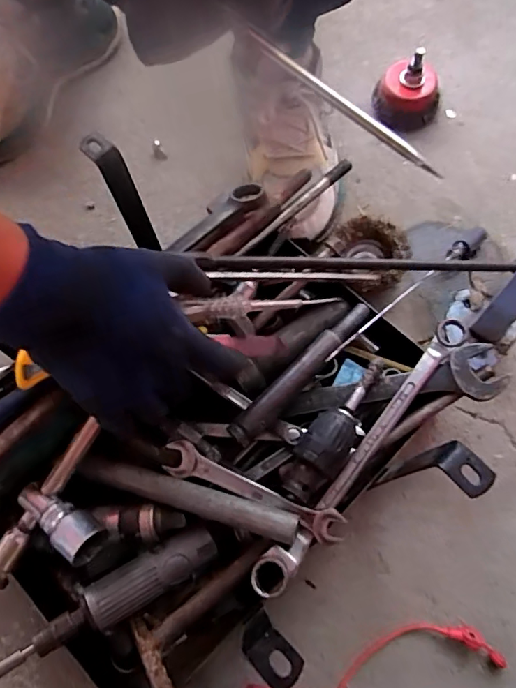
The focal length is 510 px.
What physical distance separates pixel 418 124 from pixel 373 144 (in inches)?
2.07

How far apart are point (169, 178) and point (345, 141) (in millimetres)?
197

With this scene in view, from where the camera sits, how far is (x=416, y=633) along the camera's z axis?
0.376 meters

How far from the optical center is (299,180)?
0.453 m

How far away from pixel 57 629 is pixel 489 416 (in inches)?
14.52

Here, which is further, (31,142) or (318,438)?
(31,142)

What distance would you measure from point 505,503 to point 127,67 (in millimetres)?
604

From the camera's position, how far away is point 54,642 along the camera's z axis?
33.9 cm

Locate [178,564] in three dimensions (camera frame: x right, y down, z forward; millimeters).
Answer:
(-57, 158, 364)

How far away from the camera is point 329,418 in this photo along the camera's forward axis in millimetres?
375

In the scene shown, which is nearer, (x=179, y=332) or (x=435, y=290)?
(x=179, y=332)

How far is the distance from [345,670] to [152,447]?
0.220m

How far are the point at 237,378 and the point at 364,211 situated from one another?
239mm

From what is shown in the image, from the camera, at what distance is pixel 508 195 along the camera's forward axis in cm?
52.5

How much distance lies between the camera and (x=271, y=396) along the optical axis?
39.5 cm

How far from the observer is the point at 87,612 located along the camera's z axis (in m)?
0.347

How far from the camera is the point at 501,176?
53.6cm

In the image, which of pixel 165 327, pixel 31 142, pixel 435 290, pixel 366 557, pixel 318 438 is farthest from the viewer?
pixel 31 142

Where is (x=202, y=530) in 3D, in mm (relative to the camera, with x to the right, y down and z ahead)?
(-41, 138, 377)

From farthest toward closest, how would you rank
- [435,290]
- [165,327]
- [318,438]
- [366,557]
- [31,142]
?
[31,142], [435,290], [366,557], [318,438], [165,327]

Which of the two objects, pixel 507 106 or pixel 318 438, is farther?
pixel 507 106

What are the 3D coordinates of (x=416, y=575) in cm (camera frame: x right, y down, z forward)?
(12.3, 18.0, 39.3)

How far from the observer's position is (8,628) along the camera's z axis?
0.406 m
